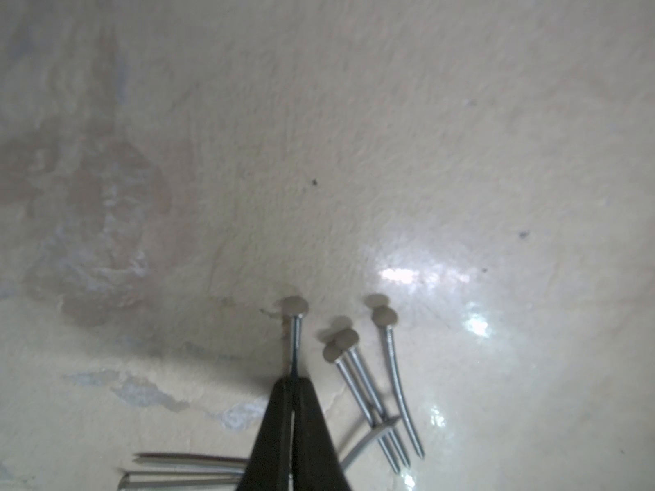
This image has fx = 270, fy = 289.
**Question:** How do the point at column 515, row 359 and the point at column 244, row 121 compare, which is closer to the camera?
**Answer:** point at column 244, row 121

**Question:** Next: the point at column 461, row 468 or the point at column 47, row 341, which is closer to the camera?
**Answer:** point at column 47, row 341

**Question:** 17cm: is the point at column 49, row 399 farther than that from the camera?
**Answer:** no

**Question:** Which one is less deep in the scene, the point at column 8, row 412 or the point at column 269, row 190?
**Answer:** point at column 269, row 190

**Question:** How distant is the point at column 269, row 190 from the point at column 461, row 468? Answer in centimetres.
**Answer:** 13.0

